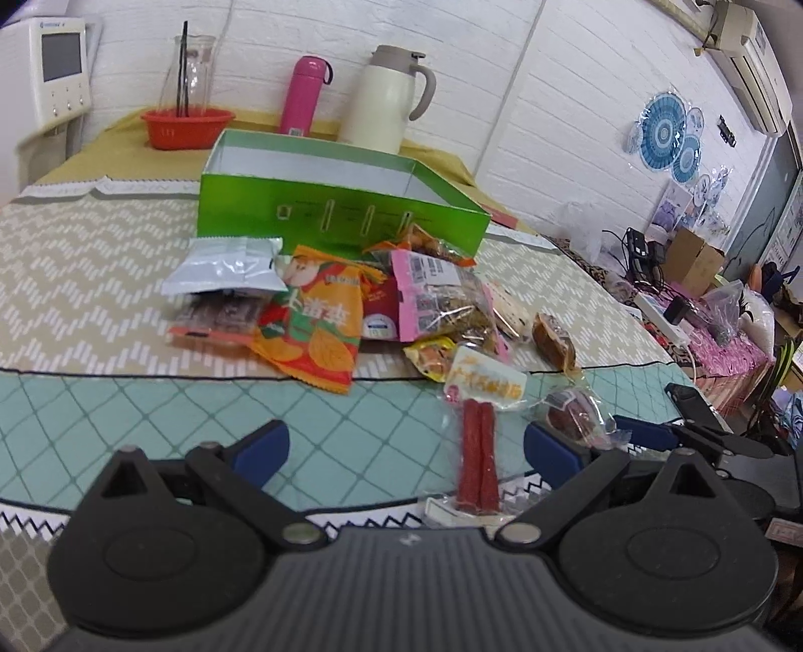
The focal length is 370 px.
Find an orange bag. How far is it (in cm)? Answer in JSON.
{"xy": [310, 327], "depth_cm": 22.3}
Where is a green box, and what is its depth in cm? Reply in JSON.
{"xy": [332, 197], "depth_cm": 28.9}
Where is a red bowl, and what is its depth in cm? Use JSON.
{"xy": [168, 132], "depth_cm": 44.6}
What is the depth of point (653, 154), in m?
1.017
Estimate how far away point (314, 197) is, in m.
0.283
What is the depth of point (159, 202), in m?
0.318
